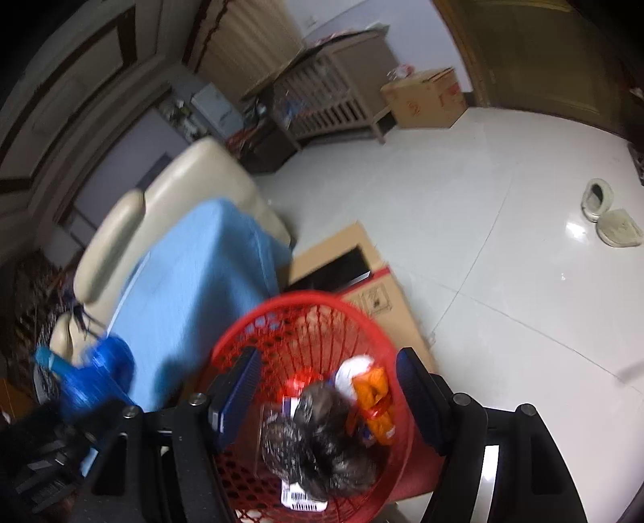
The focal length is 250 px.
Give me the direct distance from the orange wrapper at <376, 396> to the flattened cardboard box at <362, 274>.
9.2 inches
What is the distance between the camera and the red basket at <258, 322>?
10.5 inches
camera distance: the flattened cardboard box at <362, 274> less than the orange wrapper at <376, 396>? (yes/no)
No
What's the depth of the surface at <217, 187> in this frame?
32.9 inches
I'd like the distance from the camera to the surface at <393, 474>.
4.3 inches
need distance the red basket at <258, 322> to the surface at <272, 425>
4.6 inches
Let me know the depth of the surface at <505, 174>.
32.7 inches
